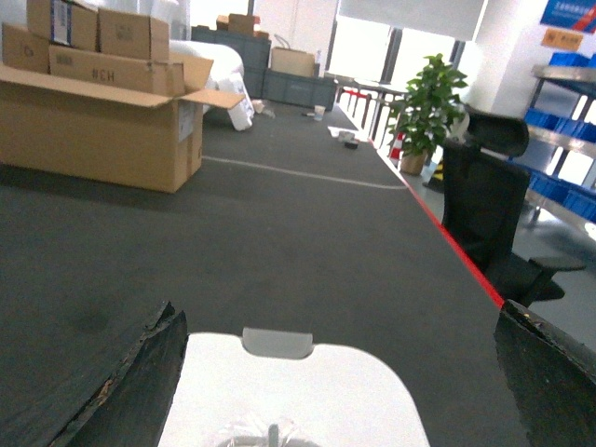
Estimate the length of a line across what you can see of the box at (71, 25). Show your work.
Actual span ≈ 15.6 cm
Opposite edges: (28, 25), (97, 25)
Span in pixels = 97 − 28 = 69 px
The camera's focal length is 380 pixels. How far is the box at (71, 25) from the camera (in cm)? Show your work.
Depth = focal length × actual span ÷ span in pixels = 380 × 15.6 ÷ 69 = 85.9 cm
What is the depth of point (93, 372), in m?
0.072
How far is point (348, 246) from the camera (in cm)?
90.5
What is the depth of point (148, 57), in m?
0.912
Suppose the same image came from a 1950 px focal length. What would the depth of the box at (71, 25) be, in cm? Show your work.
Depth = focal length × actual span ÷ span in pixels = 1950 × 15.6 ÷ 69 = 440.9 cm
